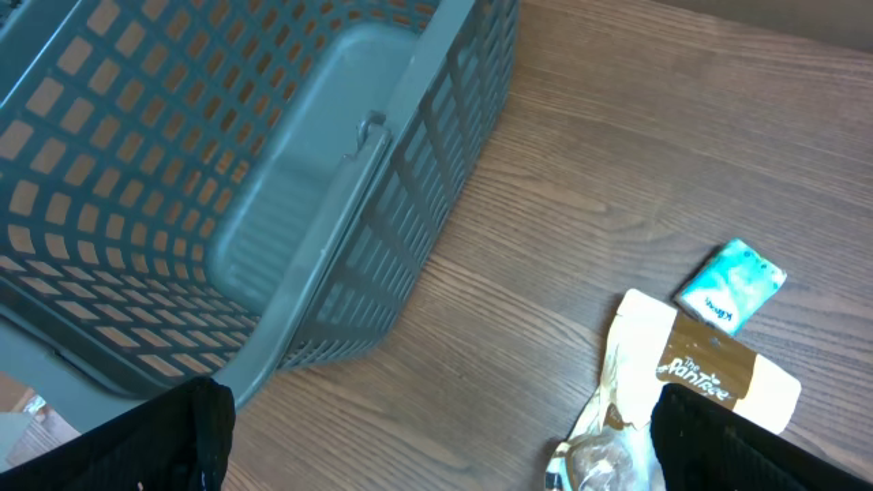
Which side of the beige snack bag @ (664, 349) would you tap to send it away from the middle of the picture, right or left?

left

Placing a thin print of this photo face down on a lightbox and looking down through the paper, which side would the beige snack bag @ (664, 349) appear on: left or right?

left

